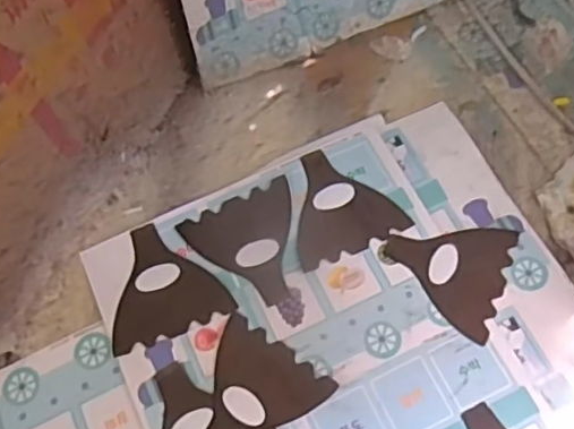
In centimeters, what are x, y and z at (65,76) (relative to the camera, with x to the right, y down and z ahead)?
(-22.1, -13.7, 66.1)

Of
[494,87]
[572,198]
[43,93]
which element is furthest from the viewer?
[494,87]

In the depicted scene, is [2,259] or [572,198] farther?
[572,198]

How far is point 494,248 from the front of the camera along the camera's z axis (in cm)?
73.1

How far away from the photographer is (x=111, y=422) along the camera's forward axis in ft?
2.243

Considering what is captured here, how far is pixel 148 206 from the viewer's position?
2.574 feet

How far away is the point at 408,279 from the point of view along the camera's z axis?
0.721 meters

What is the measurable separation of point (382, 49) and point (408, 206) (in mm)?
232

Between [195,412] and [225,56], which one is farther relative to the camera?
[225,56]

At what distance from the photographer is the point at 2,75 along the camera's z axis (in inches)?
23.04

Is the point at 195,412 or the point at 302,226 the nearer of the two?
the point at 195,412

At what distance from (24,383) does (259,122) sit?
1.306 ft

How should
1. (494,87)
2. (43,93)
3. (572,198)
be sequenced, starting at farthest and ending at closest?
(494,87) > (572,198) > (43,93)

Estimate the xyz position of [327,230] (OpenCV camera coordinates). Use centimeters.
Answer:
(4.6, 1.8, 74.6)

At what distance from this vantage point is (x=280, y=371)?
2.243 ft

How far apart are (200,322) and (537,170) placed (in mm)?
426

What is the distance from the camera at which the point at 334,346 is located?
69.6cm

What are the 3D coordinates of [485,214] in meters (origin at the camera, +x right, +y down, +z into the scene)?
(0.228, 0.000, 0.751)

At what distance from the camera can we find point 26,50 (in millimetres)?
600

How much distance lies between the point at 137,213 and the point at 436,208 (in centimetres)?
34.9

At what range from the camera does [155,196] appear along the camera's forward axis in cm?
79.2

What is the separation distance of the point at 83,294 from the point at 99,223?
0.289ft

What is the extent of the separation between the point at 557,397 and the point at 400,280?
19.8cm
